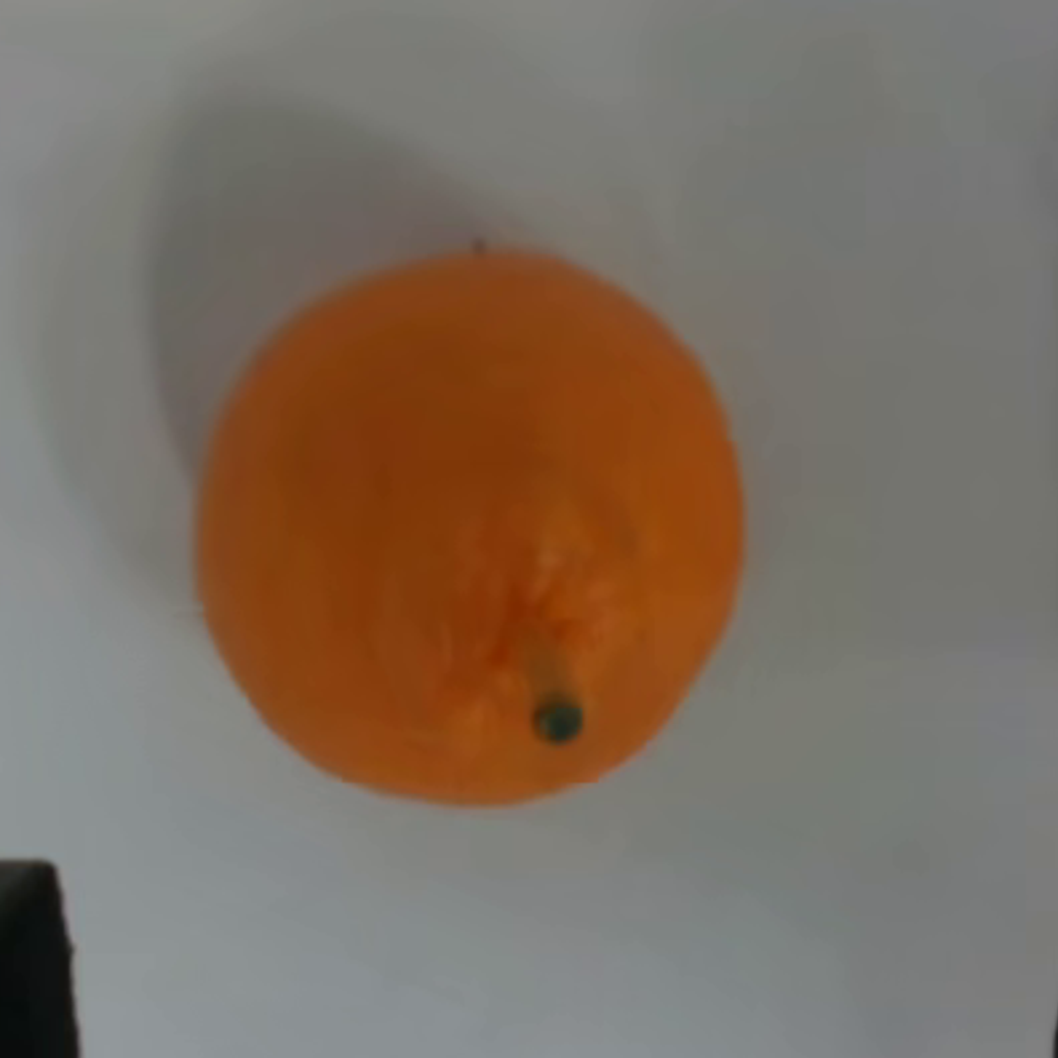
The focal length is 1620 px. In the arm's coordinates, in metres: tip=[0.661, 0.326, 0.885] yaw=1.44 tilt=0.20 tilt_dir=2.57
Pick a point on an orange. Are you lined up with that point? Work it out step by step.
Orange: pixel (474, 503)
Going straight down, the gripper lands at: (500, 693)
Offset right in the picture ~ -0.003 m
Offset up in the picture ~ 0.022 m
Picture right, in the arm's axes = (cos(yaw), sin(yaw)) = (cos(1.44), sin(1.44)) = (0.130, 0.991)
Picture up, in the arm's axes = (-sin(yaw), cos(yaw)) = (-0.991, 0.130)
Move = offset right * picture right + offset up * picture up = -0.003 * (0.130, 0.991) + 0.022 * (-0.991, 0.130) = (-0.022, 0.000) m
New position = tip + move = (0.661, 0.326) + (-0.022, 0.000) = (0.639, 0.326) m
Length of the move = sqrt((-0.022)**2 + 0.000**2) = 0.022 m
Lined up (within 0.02 m)? 0.022 >= 0.02, so no
